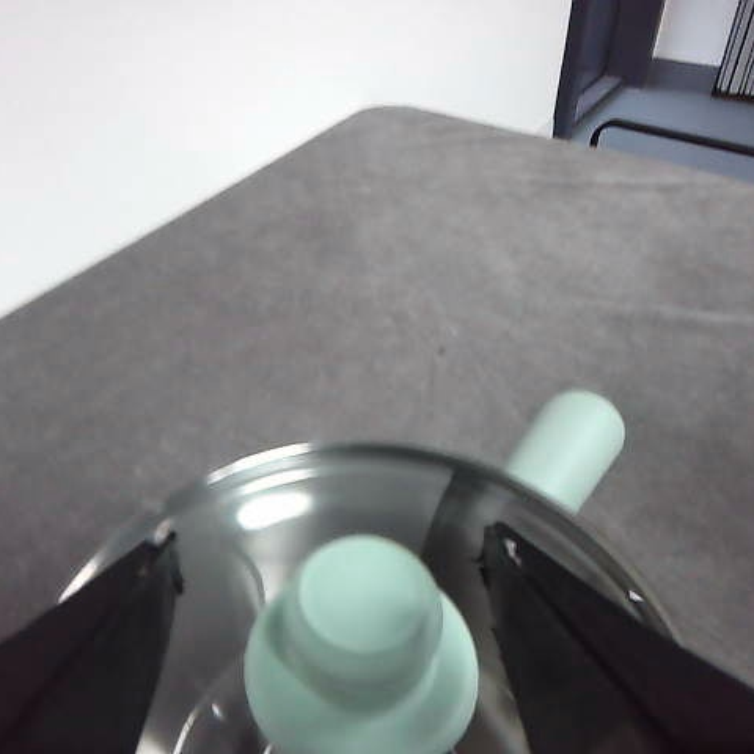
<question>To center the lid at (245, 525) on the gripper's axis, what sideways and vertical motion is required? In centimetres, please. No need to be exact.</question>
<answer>Left 3cm / down 5cm</answer>
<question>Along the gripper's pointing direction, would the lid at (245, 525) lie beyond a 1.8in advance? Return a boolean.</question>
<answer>True</answer>
